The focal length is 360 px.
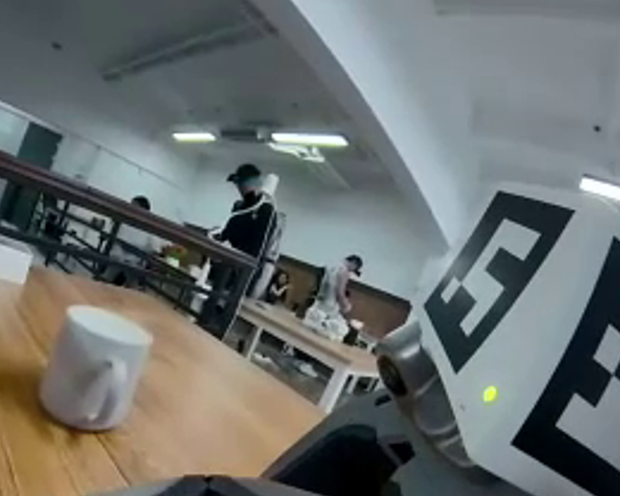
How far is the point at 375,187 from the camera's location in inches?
226.59

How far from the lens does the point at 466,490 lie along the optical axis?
9.3cm

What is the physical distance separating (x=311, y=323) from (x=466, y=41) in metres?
2.747

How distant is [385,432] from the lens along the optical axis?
0.142 meters

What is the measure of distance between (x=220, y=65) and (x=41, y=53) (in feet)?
9.827

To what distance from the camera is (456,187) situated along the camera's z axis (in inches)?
162.09

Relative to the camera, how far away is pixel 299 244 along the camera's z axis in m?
5.989

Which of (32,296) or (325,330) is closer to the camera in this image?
(32,296)

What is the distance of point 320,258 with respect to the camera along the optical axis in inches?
227.51

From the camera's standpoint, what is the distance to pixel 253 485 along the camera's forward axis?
0.292 ft

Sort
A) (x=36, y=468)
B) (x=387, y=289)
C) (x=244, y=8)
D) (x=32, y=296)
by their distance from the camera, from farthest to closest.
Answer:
(x=387, y=289) > (x=244, y=8) > (x=32, y=296) > (x=36, y=468)

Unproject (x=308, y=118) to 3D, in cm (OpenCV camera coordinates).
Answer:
(3.3, -192.0, 536.8)

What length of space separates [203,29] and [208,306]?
12.261 ft

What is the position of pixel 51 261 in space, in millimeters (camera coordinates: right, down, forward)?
(-2903, 72, 3385)

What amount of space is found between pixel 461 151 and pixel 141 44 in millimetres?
4356

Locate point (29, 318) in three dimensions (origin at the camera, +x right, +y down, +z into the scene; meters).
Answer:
(-0.379, 0.089, 0.385)

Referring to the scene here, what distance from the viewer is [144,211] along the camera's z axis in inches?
50.31

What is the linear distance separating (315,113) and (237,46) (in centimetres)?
150.9

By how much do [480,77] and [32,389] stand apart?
407.6cm

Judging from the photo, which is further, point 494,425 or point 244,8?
point 244,8

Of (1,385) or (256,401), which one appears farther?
(256,401)

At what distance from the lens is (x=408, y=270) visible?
17.038ft

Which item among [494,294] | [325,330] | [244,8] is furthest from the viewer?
[244,8]
